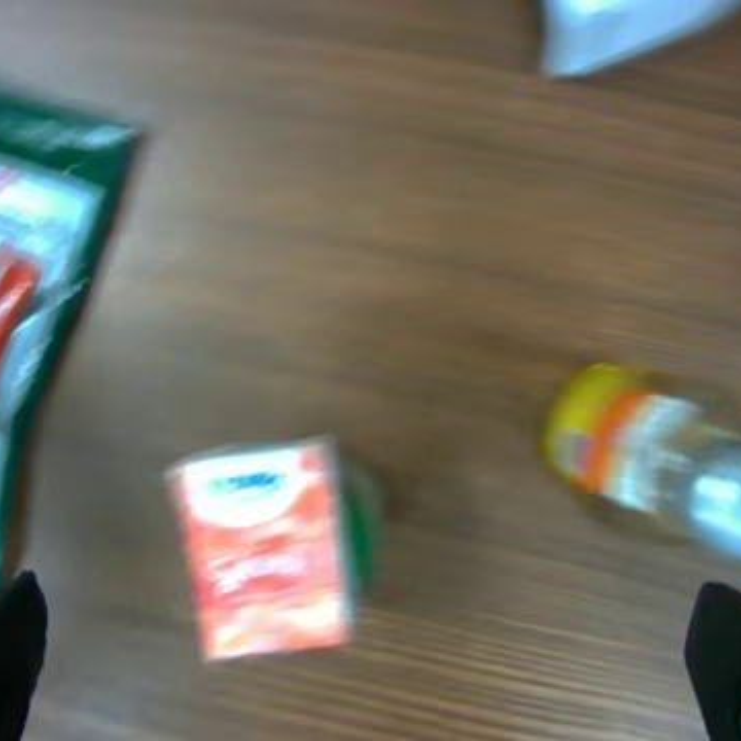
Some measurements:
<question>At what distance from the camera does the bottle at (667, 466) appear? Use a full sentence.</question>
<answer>The bottle at (667, 466) is at a depth of 19.6 cm.</answer>
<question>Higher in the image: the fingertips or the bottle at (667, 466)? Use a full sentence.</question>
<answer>In the image, the bottle at (667, 466) appears higher than the fingertips.</answer>
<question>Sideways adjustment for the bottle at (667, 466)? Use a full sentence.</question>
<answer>Lining my fingers up with the bottle at (667, 466) takes a sideways move of 8.9 cm to the right.</answer>
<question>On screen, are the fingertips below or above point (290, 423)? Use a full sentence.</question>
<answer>The fingertips appear below point (290, 423) in the picture.</answer>
